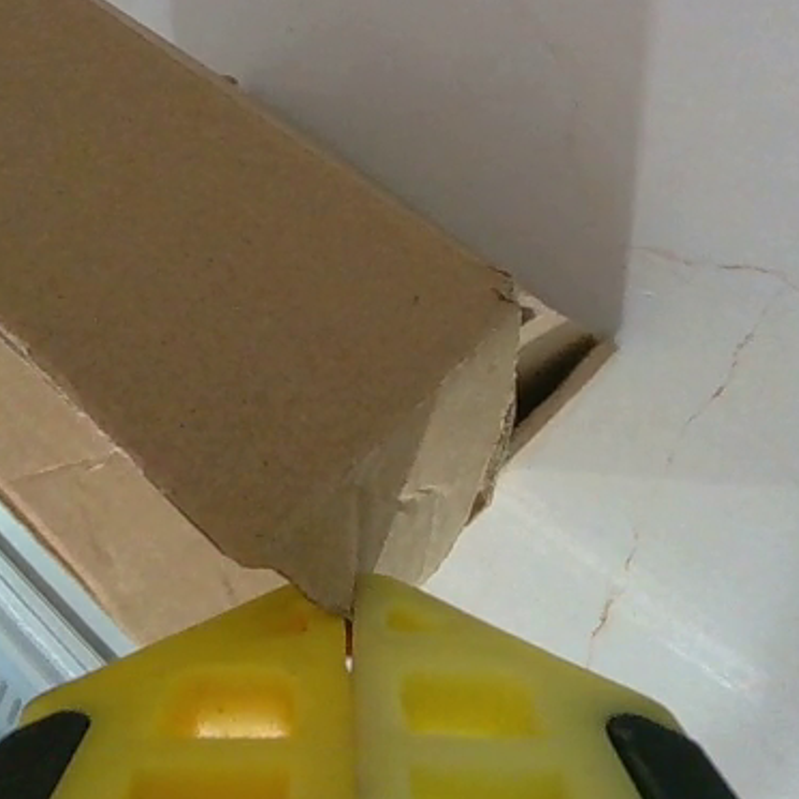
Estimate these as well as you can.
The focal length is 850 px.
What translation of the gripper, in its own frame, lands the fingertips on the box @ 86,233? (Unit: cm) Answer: left by 3.3 centimetres, up by 3.4 centimetres, forward by 3.0 centimetres
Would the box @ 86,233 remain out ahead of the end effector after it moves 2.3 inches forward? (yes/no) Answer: no
